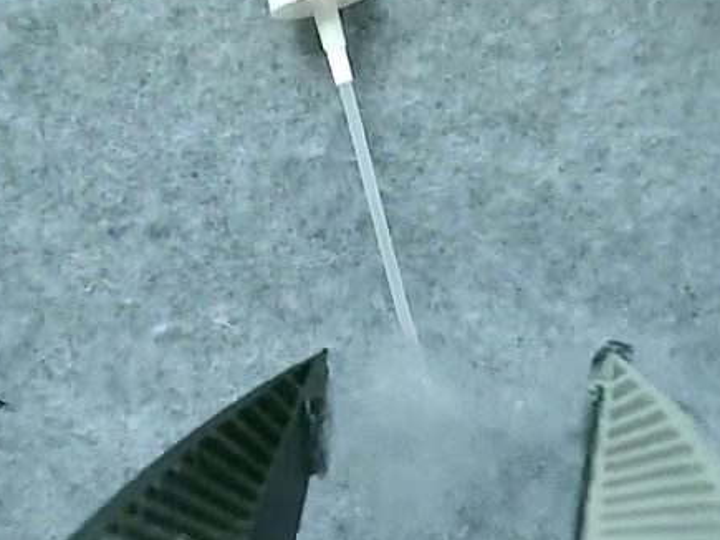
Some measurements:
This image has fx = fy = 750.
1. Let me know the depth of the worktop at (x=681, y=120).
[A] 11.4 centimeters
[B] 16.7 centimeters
B
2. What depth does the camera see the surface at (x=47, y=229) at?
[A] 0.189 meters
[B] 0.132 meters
A
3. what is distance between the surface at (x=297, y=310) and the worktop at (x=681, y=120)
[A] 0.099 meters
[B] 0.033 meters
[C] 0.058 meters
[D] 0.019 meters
A
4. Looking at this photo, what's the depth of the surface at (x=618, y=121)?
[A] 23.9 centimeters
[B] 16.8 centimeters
B
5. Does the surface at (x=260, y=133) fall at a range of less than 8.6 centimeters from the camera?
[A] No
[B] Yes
A
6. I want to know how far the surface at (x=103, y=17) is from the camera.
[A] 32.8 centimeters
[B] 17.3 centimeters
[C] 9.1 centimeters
B
